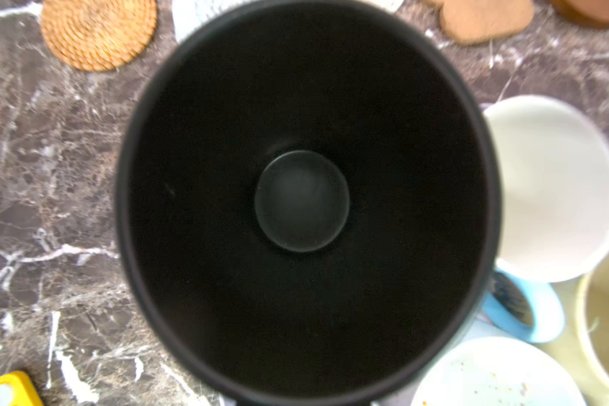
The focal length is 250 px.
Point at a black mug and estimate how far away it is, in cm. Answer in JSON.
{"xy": [308, 186], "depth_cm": 14.8}
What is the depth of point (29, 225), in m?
0.213
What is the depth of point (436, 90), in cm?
6.0
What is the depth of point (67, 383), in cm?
20.0
